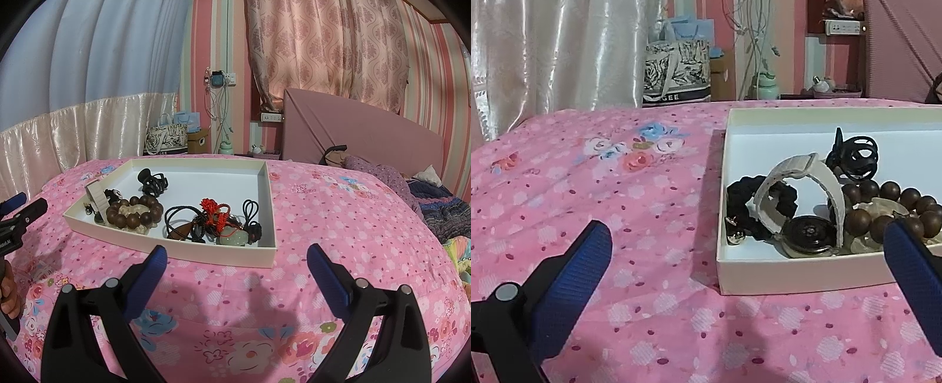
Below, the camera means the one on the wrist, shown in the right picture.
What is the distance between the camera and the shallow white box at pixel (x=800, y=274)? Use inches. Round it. 7 inches or so.
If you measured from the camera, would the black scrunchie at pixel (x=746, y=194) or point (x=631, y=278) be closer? Point (x=631, y=278) is in front.
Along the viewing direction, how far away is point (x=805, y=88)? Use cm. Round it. Looks like 128 centimeters.
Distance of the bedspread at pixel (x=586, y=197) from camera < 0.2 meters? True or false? False
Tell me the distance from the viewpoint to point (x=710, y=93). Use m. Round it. 0.99 meters from the camera.
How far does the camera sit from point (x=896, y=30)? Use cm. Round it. About 100 centimeters.
